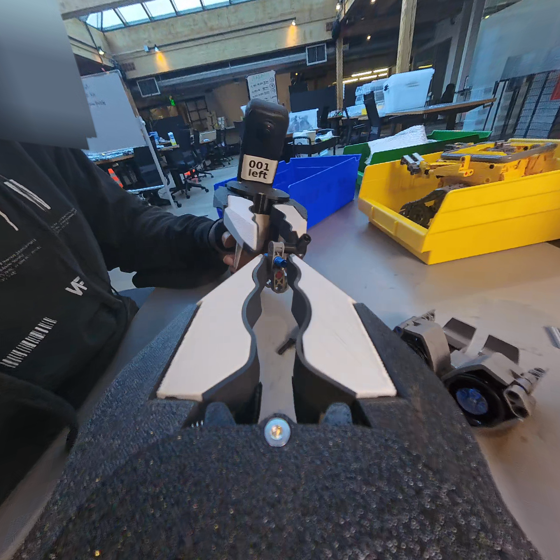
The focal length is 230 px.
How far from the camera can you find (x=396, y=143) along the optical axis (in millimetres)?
630

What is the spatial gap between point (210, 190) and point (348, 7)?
16.495 ft

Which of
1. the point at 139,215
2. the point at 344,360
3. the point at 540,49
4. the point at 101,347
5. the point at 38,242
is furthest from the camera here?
the point at 540,49

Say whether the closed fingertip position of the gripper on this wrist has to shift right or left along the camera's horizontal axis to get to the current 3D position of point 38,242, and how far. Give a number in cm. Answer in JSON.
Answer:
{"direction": "left", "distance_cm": 21.6}

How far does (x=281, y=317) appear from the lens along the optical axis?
281 millimetres

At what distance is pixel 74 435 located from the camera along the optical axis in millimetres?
189

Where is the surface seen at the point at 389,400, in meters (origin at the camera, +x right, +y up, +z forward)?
(0.029, -0.032, 0.062)

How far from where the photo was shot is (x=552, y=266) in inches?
11.10

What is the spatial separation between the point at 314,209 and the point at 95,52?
7.468 m

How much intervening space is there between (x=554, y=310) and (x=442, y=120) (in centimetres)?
492.9

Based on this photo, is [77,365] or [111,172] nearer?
[77,365]

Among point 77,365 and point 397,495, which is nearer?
point 397,495

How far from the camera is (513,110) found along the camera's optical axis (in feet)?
12.593

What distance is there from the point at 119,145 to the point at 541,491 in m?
3.284

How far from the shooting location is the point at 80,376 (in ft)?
0.739

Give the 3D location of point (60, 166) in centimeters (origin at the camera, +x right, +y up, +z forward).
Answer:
(-26.3, 13.6, 28.1)

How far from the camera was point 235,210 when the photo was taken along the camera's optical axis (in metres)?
0.200

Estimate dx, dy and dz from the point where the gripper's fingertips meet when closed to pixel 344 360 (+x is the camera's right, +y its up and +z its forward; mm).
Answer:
(20, -39, -81)

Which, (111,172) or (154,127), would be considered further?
(154,127)

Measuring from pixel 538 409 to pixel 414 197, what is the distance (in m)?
0.399

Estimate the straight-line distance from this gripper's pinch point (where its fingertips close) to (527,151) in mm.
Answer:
351

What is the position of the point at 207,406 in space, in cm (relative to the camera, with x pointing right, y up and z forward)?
(-1.9, -3.3, 6.2)

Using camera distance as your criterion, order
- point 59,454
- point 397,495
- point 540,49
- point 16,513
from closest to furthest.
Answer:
point 397,495
point 16,513
point 59,454
point 540,49

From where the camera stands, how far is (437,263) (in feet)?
1.059

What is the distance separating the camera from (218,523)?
40 mm

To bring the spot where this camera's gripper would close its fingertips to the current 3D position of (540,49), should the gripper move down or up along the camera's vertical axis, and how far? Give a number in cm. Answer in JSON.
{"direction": "up", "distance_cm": 322.2}
